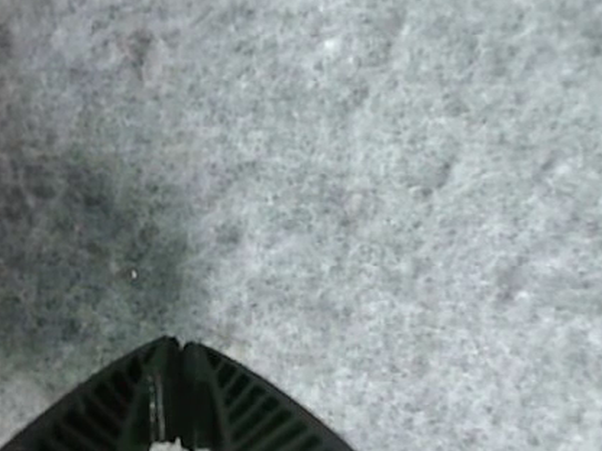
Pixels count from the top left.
What is the depth value of the spot at pixel (80,324), in inches? -> 5.4 inches
Q: distance between the spot at pixel (80,324) and the spot at pixel (531,58), in inches? -> 4.2 inches
From the camera, how far is the spot at pixel (161,330), in inches? -> 5.4 inches
The spot at pixel (217,362) from the spot at pixel (326,305), distance, in inches? -> 1.2 inches
What depth would a depth sensor at the camera report for the spot at pixel (326,305), in inches? -> 5.4 inches
what depth is the spot at pixel (501,139) at
Measure in inches. -> 5.4 inches
